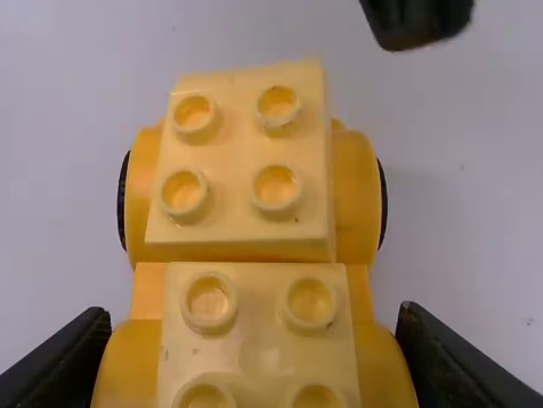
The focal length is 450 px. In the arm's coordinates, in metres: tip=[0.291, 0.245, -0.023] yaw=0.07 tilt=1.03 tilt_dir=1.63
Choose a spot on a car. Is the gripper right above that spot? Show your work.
Car: at (245, 231)
Going straight down, the gripper lands at: (252, 330)
Offset right in the image ≈ -0.001 m
Offset up in the image ≈ 0.009 m
Image right, in the arm's axes = (cos(yaw), sin(yaw)) = (cos(0.07), sin(0.07)) = (0.998, 0.070)
Image up, in the arm's axes = (-sin(yaw), cos(yaw)) = (-0.070, 0.998)
Move = offset right × image right + offset up × image up = -0.001 × (0.998, 0.070) + 0.009 × (-0.070, 0.998) = (-0.002, 0.009) m
New position = tip + move = (0.291, 0.245) + (-0.002, 0.009) = (0.289, 0.254) m
Length of the move = √((-0.002)² + 0.009²) = 0.009 m
Lined up (within 0.02 m)? 0.009 < 0.02, so yes
